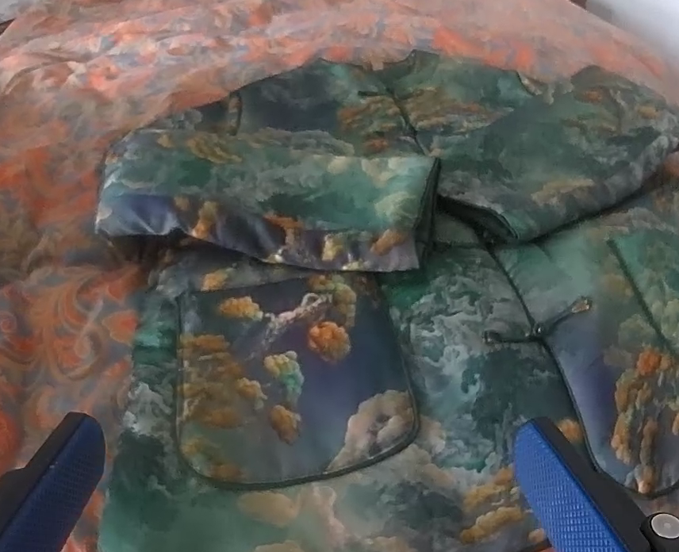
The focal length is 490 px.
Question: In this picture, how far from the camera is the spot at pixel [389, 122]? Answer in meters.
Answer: 0.525 m from the camera.

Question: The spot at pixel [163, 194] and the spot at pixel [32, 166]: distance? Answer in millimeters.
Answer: About 253 mm, straight-line.

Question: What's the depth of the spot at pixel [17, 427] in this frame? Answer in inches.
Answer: 10.6 in or so.

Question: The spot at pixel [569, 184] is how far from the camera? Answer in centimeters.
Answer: Somewhere near 40.8 cm.

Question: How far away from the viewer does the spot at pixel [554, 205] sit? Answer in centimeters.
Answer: Approximately 38.6 cm.

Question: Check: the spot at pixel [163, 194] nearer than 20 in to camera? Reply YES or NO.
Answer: YES

